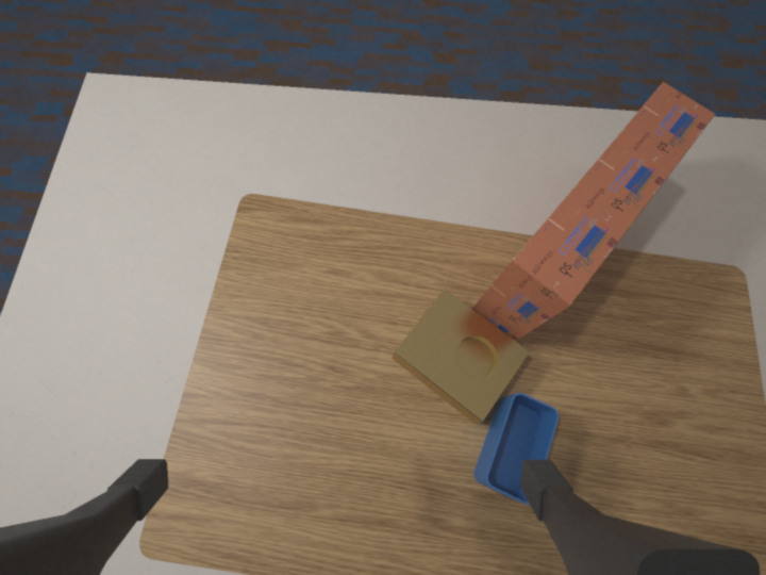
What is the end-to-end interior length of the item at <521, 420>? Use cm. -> 8
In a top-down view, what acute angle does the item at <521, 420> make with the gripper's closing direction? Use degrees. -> 66
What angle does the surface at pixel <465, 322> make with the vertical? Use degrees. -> 90
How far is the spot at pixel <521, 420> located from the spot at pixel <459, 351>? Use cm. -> 9
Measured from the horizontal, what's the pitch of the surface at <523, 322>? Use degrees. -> 90
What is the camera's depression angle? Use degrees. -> 70
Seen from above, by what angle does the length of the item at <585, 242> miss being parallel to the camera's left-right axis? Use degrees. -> 49
